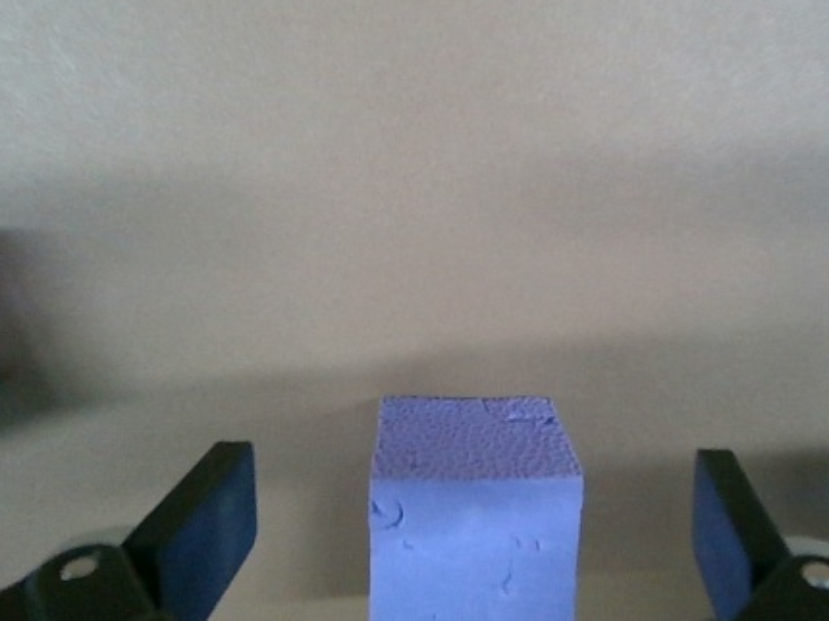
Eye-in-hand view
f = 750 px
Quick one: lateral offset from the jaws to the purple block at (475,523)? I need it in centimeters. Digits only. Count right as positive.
-0.3
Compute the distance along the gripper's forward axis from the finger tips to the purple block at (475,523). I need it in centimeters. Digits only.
3.6
